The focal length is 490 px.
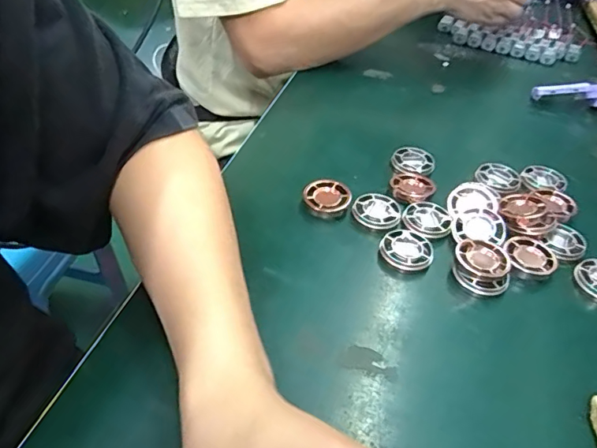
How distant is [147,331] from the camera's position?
30.5 centimetres

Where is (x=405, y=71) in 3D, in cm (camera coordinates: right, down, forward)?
(13.8, -19.6, 64.6)

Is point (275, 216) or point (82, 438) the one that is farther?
point (275, 216)

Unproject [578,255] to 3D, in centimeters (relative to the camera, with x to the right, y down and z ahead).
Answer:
(21.8, 2.5, 39.0)

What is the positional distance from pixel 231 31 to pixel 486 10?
32.3 centimetres

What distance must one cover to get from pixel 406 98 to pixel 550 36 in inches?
11.31

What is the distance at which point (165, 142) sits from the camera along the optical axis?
0.331 metres

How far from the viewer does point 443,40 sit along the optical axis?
0.757 metres

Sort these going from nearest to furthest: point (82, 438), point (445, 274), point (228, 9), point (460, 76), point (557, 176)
point (82, 438) → point (445, 274) → point (557, 176) → point (228, 9) → point (460, 76)

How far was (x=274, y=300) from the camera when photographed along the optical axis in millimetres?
339

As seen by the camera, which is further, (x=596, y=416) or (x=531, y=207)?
(x=531, y=207)

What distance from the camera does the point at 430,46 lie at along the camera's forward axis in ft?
2.358

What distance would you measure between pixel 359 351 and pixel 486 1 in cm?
50.8

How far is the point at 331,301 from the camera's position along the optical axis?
13.62 inches

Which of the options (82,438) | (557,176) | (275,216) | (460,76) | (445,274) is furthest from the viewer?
(460,76)

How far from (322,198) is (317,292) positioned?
97 mm

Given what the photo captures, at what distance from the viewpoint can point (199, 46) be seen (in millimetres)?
736

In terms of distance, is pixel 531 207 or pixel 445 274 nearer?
pixel 445 274

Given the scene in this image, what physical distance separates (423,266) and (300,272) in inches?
3.60

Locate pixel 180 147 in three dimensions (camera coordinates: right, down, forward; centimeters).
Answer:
(-8.1, -5.2, 33.9)

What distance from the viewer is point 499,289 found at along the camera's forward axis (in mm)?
357

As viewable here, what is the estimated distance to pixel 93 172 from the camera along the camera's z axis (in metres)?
0.319

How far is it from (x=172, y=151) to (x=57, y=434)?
0.183 meters
